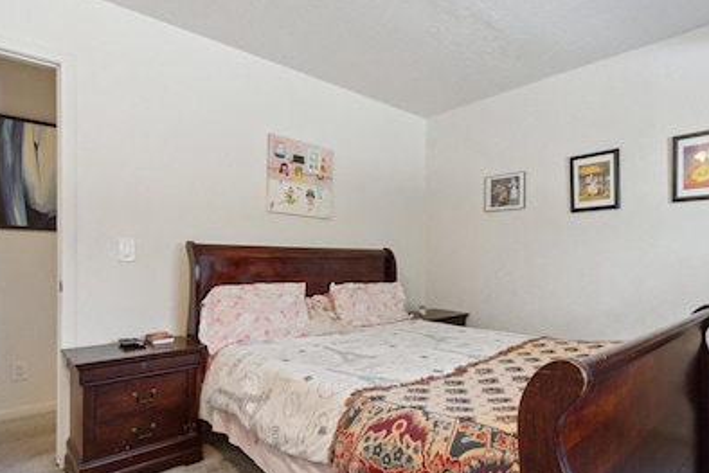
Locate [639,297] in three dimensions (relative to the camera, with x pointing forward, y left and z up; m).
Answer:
(2.64, -1.92, -0.41)

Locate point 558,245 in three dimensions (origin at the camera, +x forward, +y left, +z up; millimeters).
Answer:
(3101, -1579, -77)

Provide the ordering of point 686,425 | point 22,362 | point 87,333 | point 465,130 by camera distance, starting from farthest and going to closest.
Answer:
point 465,130 > point 22,362 > point 87,333 > point 686,425

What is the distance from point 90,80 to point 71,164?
495 mm

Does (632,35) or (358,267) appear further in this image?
(358,267)

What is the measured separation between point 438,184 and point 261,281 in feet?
6.64

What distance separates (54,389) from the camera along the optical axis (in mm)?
3195

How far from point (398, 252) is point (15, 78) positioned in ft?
10.1

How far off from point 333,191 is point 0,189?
2221mm

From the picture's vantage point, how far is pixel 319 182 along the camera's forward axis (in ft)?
11.4

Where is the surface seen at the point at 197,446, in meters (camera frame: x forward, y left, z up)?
(2.34, 0.84, -1.16)

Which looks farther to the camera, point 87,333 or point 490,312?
point 490,312

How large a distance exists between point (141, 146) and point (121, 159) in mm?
138

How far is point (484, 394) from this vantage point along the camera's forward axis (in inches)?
58.1

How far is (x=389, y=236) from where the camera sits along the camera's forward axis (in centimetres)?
394

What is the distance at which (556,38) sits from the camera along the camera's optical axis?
2704 mm

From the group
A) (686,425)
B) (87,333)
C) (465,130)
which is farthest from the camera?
(465,130)

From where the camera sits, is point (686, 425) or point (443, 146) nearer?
point (686, 425)

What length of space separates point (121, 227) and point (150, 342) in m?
0.69

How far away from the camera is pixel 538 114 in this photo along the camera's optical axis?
3.31m

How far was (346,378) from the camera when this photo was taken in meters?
1.70

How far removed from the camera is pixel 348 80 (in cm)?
352

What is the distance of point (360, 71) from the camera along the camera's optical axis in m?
3.34
